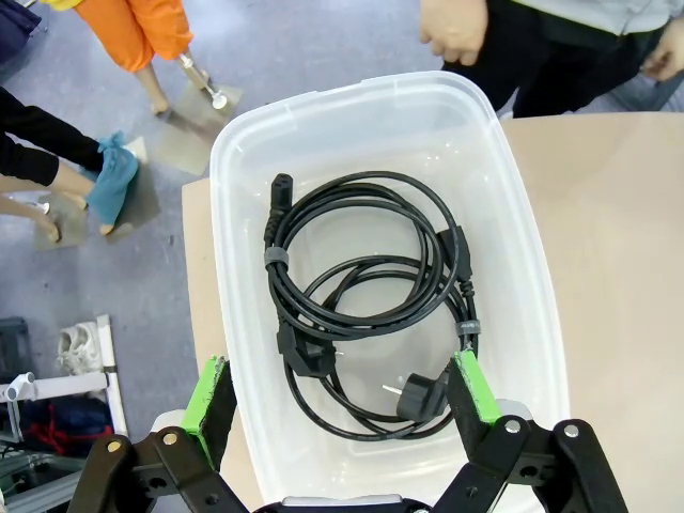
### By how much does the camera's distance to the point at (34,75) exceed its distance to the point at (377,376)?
136.5 centimeters

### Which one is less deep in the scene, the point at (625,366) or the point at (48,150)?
the point at (625,366)

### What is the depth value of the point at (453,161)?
32.3 centimeters

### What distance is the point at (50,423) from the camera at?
112.9 centimeters

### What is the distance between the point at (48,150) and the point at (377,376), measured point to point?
139.6 centimeters

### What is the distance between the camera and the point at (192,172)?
138.7 centimeters

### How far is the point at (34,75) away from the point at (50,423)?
210.1 centimeters

